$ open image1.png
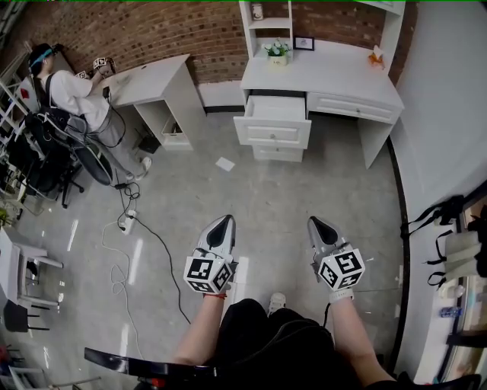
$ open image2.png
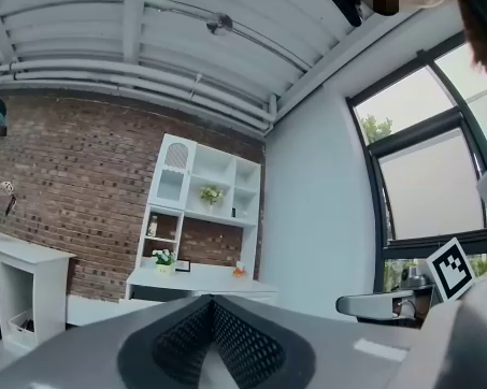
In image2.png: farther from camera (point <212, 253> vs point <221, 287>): Point <212, 253>
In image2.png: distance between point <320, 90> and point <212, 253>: 2.16 m
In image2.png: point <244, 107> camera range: 1.77 m
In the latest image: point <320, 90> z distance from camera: 1.69 m
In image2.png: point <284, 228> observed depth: 1.68 m
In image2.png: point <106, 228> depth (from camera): 1.10 m
